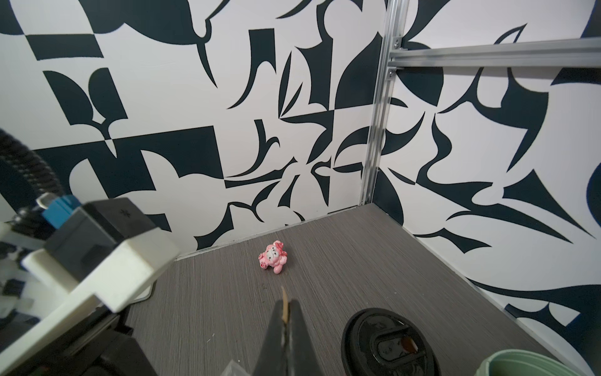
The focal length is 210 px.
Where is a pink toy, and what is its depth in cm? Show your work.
Position in the image: (272, 257)
Edge pixels: (265, 251), (285, 263)
Size in the image = √((285 − 265)² + (263 − 251)²) = 23 px
Actual size ≈ 5.5 cm
Distance = focal length × actual size ÷ size in the image = 210 × 5.5 ÷ 23 = 50.2 cm
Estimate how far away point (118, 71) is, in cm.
39.9
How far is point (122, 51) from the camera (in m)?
0.389
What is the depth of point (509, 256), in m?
0.406
